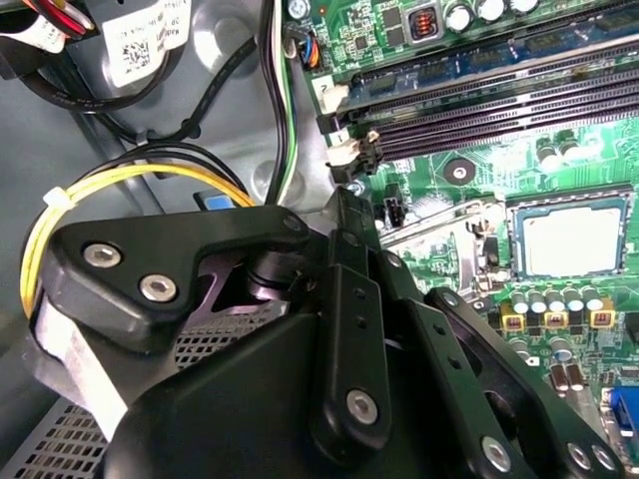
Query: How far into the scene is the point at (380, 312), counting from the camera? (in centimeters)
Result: 9.1 cm, roughly.
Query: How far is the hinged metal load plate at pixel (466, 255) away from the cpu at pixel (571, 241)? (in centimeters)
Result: It comes to 4.1 cm.
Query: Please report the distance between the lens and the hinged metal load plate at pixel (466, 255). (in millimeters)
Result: Close to 176 mm.
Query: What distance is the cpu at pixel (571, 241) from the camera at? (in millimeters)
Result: It's roughly 156 mm from the lens.
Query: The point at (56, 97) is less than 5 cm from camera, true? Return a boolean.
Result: False
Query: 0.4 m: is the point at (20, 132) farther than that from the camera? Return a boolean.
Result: False
